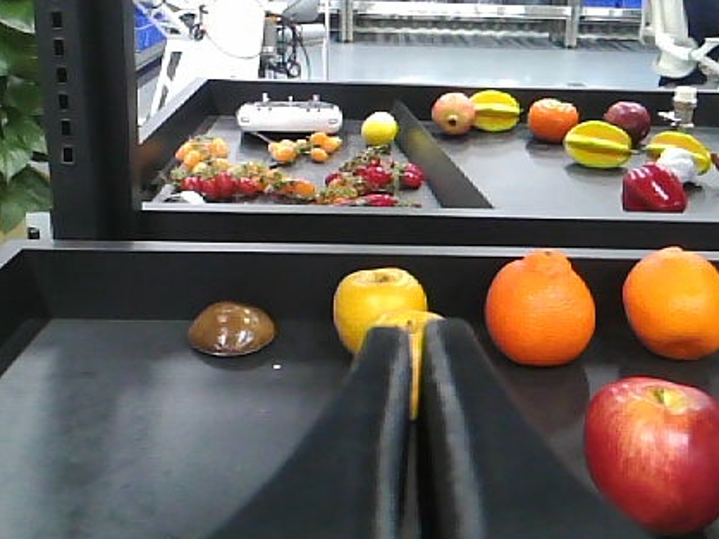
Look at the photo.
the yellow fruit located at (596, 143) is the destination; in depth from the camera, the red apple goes farther
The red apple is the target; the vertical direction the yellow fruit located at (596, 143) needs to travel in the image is down.
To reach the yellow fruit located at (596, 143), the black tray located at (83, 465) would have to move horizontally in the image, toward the right.
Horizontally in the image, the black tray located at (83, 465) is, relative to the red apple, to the left.
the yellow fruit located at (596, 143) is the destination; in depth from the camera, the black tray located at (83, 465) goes farther
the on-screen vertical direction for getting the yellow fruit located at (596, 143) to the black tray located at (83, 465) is down
